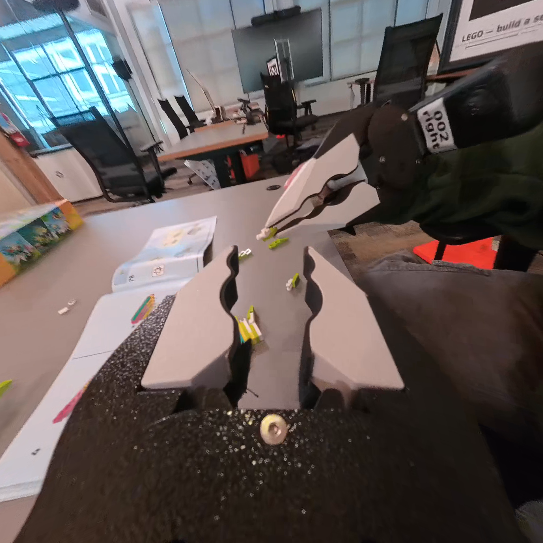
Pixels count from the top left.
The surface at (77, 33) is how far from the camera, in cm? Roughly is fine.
about 421 cm

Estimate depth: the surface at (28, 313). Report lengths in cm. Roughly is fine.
about 31 cm

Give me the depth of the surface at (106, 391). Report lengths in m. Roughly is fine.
about 0.06 m

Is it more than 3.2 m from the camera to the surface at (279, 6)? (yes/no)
yes

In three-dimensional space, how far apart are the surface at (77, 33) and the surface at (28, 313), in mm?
about 6761 mm

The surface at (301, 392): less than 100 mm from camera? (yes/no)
no

